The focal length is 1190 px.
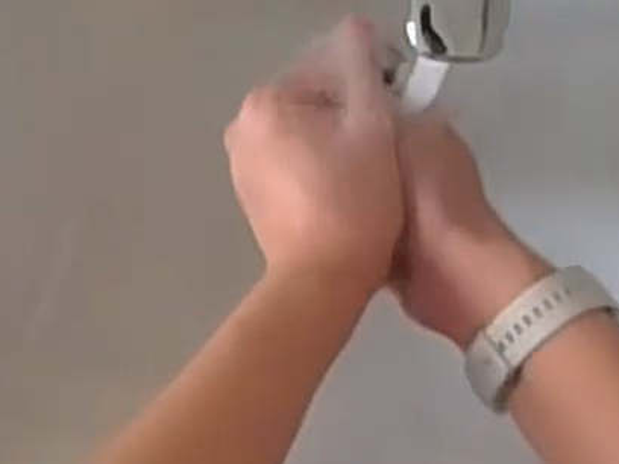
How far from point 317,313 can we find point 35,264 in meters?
0.190

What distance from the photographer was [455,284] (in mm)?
518

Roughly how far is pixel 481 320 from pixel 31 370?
0.774ft

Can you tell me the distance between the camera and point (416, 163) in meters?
0.516

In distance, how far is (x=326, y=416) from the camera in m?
0.644

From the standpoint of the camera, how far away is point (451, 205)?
1.687ft

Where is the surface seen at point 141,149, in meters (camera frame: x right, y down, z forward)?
(-0.090, -0.044, 0.630)

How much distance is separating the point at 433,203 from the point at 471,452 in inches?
7.40

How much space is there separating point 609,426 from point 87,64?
0.316m

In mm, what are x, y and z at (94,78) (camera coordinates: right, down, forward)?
(-113, -81, 615)

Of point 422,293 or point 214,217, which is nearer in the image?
point 422,293

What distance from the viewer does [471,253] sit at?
0.510 meters

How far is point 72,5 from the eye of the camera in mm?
603

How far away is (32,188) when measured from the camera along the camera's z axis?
0.605 metres

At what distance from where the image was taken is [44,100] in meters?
0.605

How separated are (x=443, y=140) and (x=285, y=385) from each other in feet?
0.416

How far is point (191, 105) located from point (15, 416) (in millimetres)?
186

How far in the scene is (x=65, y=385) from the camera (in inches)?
24.20

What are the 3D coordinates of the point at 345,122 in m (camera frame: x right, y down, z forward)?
(0.015, -0.048, 0.513)
